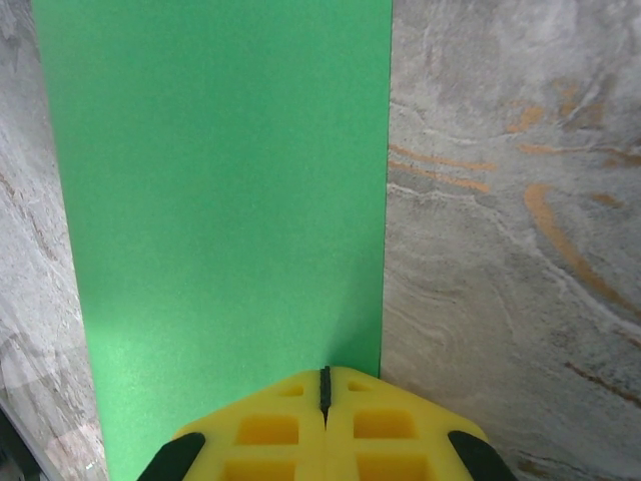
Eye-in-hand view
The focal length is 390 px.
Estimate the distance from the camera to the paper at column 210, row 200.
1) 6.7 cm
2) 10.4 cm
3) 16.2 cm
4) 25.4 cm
2
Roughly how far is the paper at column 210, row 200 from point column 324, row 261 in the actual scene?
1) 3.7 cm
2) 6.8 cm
1
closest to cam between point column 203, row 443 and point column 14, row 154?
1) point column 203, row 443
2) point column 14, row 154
1
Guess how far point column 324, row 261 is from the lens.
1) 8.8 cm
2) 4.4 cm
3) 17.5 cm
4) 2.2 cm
1
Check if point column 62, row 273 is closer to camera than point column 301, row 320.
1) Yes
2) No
2
